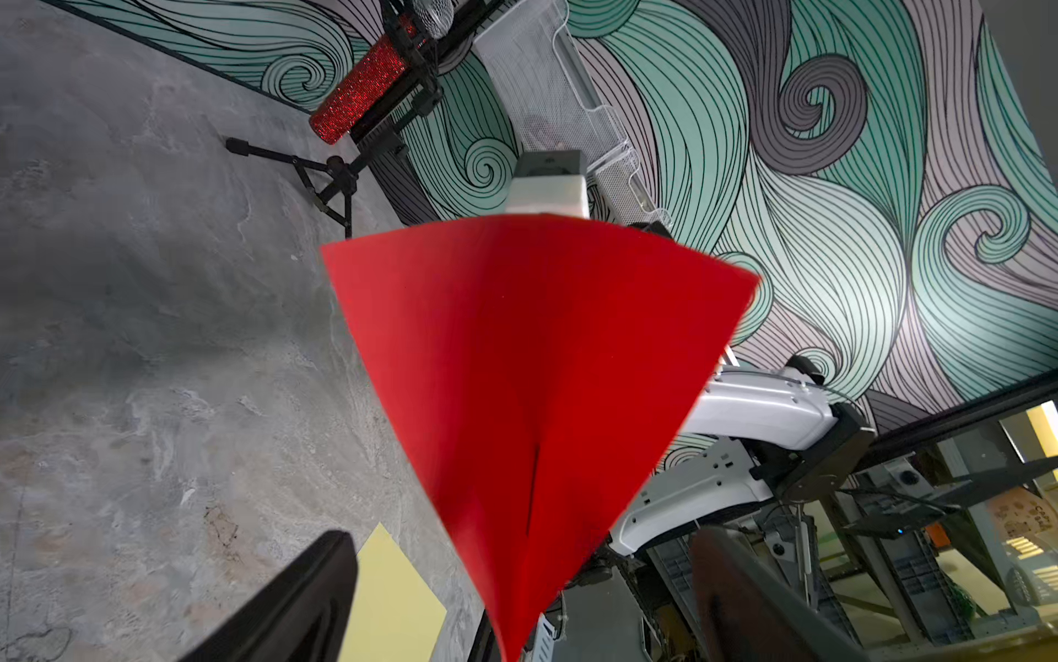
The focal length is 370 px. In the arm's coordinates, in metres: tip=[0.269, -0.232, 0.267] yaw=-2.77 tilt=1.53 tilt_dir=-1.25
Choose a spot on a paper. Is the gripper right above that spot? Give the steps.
Paper: pixel (398, 612)
Where the gripper would land: (522, 547)
Error right in the picture ~ 0.165 m, ignoring height (the point only appears left of the landing spot because of the viewpoint)
Error up in the picture ~ 0.123 m, ignoring height (the point only appears below the landing spot because of the viewpoint)
Picture right, in the arm's axes = (cos(yaw), sin(yaw)) = (cos(-2.77), sin(-2.77)) = (-0.932, -0.363)
Picture up, in the arm's axes = (-sin(yaw), cos(yaw)) = (0.363, -0.932)
Move = error right * picture right + error up * picture up = 0.165 * (-0.932, -0.363) + 0.123 * (0.363, -0.932) = (-0.109, -0.175) m
New position = tip + move = (0.269, -0.232) + (-0.109, -0.175) = (0.160, -0.407) m
Length of the move = sqrt((-0.109)**2 + (-0.175)**2) = 0.206 m
Lined up (within 0.02 m)? 0.206 >= 0.02, so no
